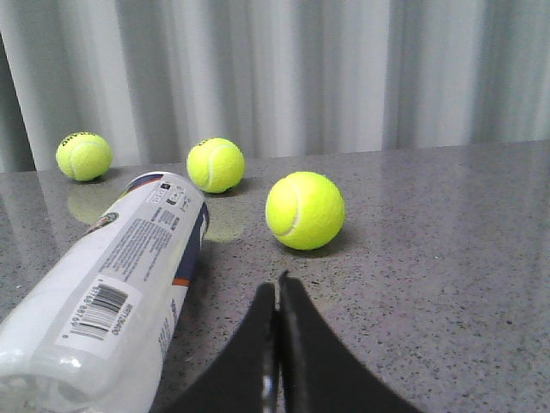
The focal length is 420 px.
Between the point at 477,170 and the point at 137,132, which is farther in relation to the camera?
the point at 137,132

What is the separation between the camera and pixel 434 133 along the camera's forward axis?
68.1 centimetres

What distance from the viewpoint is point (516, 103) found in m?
0.67

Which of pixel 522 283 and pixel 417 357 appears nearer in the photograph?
pixel 417 357

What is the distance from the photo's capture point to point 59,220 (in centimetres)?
45.6

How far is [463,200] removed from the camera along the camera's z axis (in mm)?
455

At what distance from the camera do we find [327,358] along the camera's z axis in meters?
0.08

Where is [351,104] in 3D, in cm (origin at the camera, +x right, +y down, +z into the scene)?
(12.4, -14.3, 65.9)

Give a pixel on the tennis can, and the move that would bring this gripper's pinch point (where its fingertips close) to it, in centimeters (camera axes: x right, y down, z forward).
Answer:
(113, 285), offset (-7.8, 0.9, 8.3)

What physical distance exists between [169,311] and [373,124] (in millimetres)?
520

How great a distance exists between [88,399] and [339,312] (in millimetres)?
168

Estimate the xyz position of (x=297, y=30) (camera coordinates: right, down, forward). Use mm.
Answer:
(36, -236, 606)

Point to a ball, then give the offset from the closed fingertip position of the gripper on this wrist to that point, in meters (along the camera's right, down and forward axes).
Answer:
(305, 211), offset (0.023, -0.020, 0.217)

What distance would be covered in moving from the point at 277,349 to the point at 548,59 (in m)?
0.73

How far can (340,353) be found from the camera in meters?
0.08

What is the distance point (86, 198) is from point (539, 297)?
0.47 metres

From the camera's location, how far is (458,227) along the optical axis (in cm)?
39.3

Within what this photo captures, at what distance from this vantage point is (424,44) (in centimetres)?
63.5

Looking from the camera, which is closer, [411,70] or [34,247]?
[34,247]
